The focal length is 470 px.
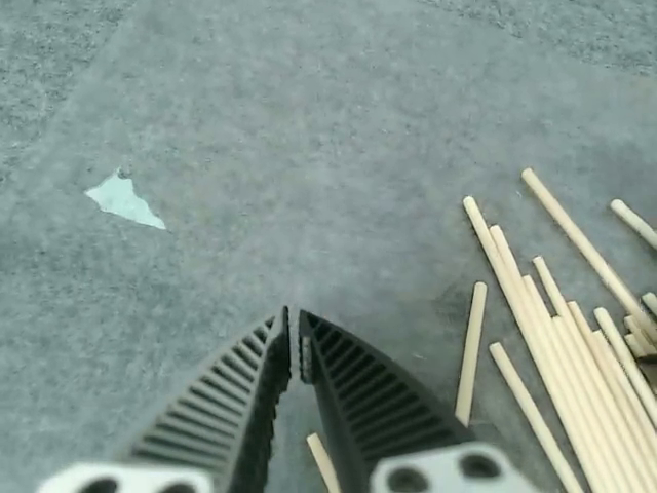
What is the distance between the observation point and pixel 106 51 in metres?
0.191

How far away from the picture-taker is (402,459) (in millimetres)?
75

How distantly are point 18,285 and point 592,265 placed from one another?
22.4 centimetres

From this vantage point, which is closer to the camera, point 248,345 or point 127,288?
point 248,345

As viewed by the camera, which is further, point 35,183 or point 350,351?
point 35,183

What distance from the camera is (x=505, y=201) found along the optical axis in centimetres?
20.4

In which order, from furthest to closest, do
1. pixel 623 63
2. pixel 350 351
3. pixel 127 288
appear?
pixel 623 63, pixel 127 288, pixel 350 351

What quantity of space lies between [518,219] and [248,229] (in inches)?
4.57

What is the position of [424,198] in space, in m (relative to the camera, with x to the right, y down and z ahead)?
(0.044, -0.019, 0.198)

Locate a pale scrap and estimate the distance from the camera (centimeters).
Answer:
(124, 197), 17.5 centimeters

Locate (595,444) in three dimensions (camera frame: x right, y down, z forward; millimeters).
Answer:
(103, 75, 174)

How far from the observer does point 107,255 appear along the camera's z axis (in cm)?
16.6

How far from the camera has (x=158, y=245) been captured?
17.2 centimetres

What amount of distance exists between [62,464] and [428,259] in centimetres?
14.5

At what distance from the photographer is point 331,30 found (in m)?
0.215

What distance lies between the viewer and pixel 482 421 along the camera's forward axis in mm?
173

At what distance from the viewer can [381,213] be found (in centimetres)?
19.2

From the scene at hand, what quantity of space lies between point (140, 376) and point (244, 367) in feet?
0.235
